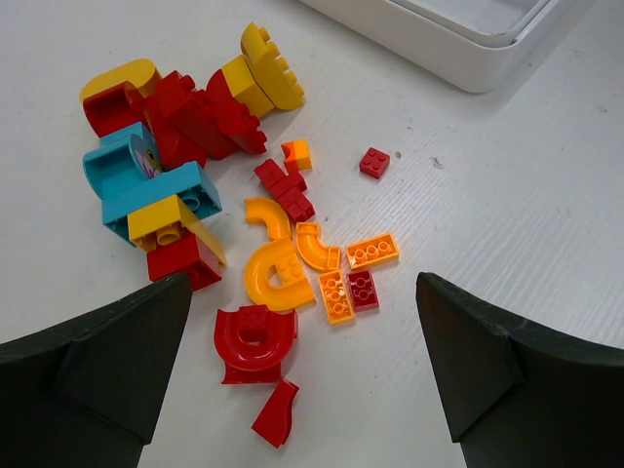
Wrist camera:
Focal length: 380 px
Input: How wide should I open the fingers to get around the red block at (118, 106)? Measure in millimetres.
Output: 39
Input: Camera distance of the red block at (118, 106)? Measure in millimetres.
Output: 262
